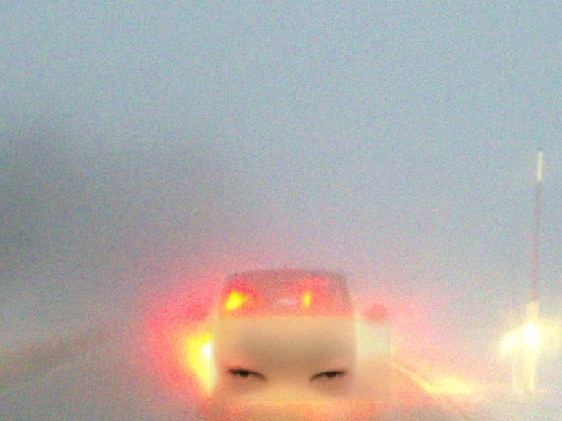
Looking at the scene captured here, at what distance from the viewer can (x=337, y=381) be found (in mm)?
21575

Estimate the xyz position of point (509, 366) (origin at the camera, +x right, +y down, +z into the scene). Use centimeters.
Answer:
(235, 159, 2559)

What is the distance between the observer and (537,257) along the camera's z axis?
1007 inches

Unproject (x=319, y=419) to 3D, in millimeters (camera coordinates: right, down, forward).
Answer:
(340, 1810, 21661)

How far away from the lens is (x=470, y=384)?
93.5 feet

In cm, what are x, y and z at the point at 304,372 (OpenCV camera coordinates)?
(21, 140, 2158)

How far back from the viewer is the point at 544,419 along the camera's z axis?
21660 mm

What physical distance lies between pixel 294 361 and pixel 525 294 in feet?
15.4

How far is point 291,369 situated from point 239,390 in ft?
1.63

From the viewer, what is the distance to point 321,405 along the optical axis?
21615 mm

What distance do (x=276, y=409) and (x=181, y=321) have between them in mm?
1124

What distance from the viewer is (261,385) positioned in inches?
849

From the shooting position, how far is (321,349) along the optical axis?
21.6 m

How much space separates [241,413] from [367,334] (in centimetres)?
130

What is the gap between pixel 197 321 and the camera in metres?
21.7

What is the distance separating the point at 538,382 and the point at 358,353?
14.2ft

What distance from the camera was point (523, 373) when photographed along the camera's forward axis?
83.7ft

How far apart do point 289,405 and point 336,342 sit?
2.24 feet
